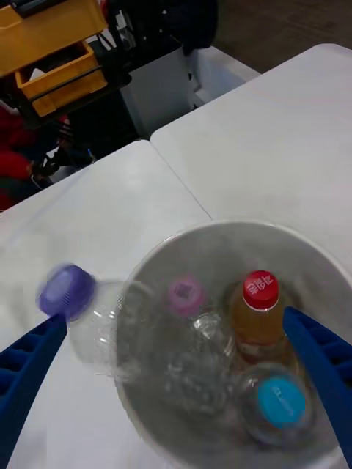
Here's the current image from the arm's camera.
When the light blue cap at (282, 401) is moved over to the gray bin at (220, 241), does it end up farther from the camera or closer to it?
farther
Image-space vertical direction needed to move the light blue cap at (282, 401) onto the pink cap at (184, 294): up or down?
up
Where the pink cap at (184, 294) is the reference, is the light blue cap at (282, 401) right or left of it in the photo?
right
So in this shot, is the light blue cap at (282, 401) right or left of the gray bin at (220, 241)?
right
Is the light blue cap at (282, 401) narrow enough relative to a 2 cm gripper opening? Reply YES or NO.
NO.
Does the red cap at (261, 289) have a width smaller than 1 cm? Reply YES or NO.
NO.
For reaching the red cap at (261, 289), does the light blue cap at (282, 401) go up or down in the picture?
up
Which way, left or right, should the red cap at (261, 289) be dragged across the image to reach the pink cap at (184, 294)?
left
